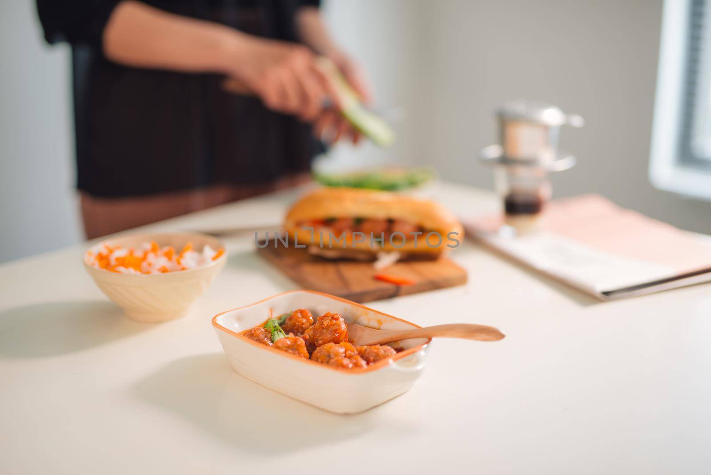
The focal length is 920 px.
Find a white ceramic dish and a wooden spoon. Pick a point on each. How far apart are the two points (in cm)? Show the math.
White ceramic dish: at (315, 373), depth ≈ 67.3 cm
Wooden spoon: at (425, 332), depth ≈ 70.0 cm
Difference across the image ≈ 8.7 cm
Depth difference = 70.0 - 67.3 = 2.7 cm
Straight-line distance = sqrt(difference across the image^2 + depth difference^2) = sqrt(8.7^2 + 2.7^2) = 9.1 cm
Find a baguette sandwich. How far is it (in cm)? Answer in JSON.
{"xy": [371, 225], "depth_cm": 101.9}
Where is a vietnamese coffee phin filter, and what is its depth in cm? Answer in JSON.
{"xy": [528, 160], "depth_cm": 108.1}
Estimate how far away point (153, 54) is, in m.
1.201
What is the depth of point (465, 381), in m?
0.735
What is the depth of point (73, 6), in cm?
115.8
